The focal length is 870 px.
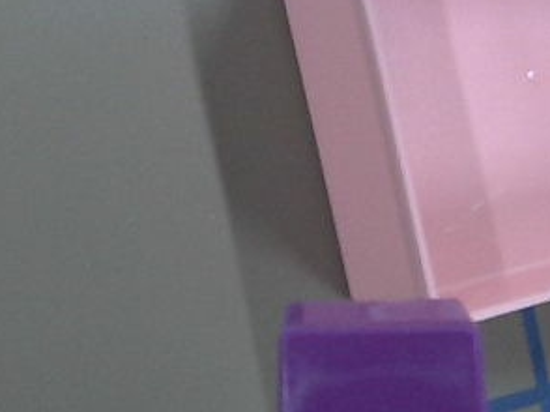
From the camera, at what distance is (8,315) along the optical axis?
417 mm

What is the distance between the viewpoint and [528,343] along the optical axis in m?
0.51

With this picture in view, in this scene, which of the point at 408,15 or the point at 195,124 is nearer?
the point at 195,124

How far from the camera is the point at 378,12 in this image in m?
0.51

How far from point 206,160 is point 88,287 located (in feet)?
0.29

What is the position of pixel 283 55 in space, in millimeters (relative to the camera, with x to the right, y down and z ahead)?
(5, -83, 483)

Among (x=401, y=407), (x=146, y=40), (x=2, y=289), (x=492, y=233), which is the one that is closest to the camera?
(x=401, y=407)

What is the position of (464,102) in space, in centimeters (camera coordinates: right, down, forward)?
(11.4, -6.2, 51.9)

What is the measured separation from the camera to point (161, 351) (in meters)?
0.44

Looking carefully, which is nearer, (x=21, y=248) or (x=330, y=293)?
(x=21, y=248)

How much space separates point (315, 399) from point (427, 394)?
0.02 meters

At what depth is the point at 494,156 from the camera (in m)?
0.52

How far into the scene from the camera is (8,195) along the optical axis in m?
0.43

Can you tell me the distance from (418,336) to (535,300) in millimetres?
287

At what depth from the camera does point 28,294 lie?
0.42m

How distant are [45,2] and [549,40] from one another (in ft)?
1.00

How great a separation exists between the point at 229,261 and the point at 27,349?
108 mm

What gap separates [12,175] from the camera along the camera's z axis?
0.43m

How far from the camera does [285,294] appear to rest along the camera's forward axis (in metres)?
0.46

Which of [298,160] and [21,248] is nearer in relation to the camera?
[21,248]

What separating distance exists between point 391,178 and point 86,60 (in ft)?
0.56

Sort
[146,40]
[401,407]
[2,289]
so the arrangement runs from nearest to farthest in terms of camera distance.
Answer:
[401,407], [2,289], [146,40]

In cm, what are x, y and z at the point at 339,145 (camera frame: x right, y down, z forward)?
(3.3, -3.1, 44.8)
